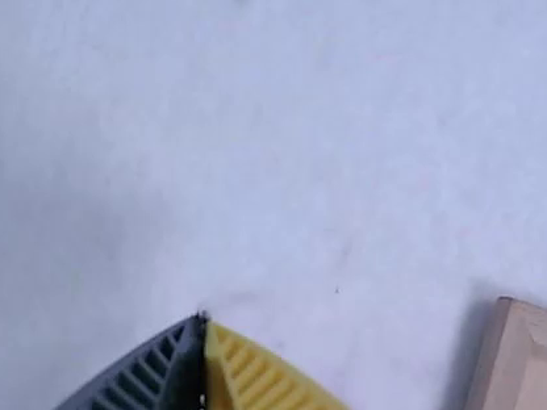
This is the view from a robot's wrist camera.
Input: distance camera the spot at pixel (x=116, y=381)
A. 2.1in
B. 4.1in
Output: B
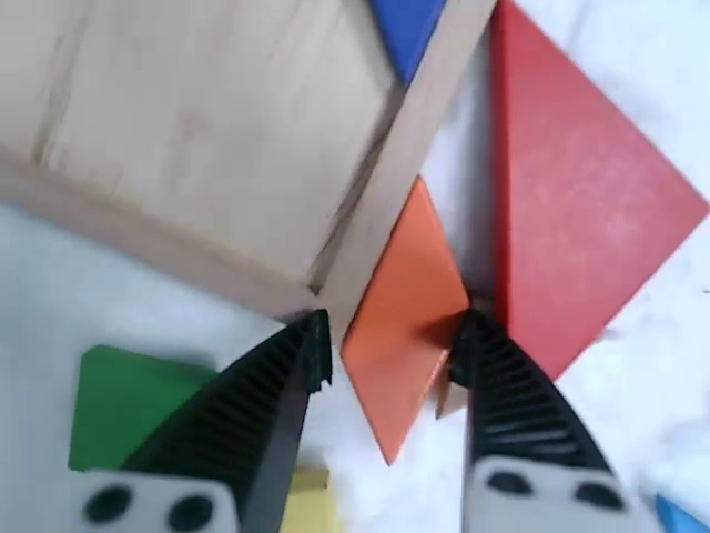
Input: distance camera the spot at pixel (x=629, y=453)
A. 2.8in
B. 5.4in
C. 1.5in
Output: B
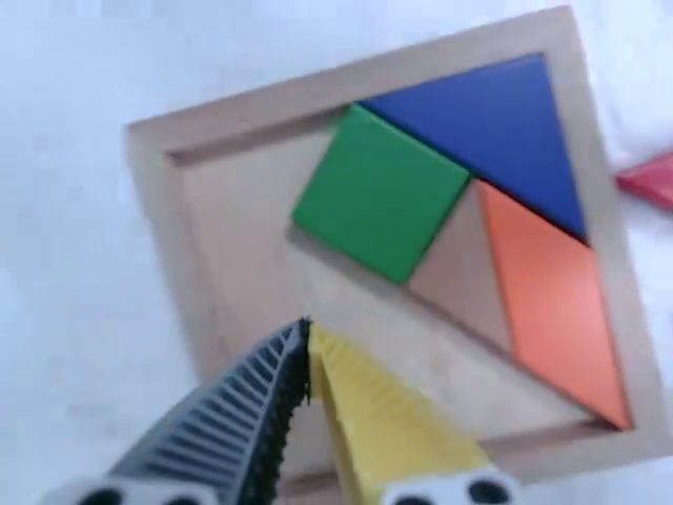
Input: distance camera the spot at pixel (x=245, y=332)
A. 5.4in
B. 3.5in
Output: A
